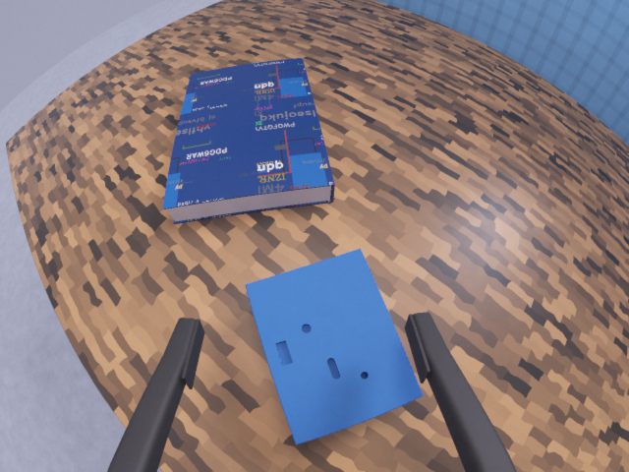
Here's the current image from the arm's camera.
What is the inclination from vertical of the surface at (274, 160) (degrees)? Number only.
90
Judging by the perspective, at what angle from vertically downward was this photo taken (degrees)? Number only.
28
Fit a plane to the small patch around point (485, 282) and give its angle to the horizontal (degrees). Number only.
0
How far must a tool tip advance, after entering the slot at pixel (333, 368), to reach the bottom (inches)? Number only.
0.2
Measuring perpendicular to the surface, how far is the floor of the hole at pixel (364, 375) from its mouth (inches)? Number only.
0.3
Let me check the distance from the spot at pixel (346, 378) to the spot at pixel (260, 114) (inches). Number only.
9.6
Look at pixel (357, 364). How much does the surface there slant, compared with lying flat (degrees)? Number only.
0
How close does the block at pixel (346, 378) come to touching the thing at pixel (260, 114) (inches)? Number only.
2.6
